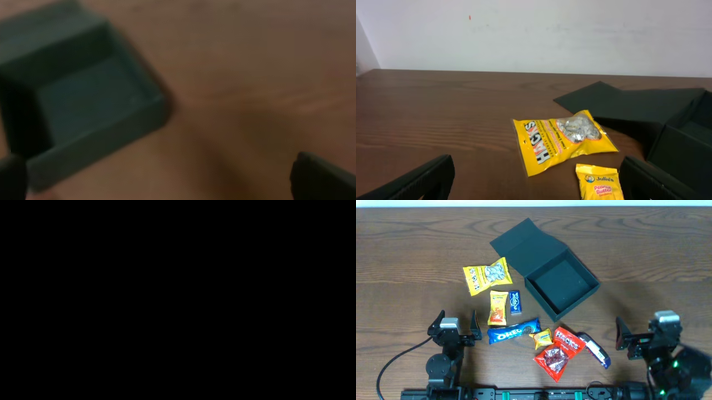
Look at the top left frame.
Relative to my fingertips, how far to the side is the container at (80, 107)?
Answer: left by 126 millimetres
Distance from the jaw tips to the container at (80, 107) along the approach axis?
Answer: 307 millimetres
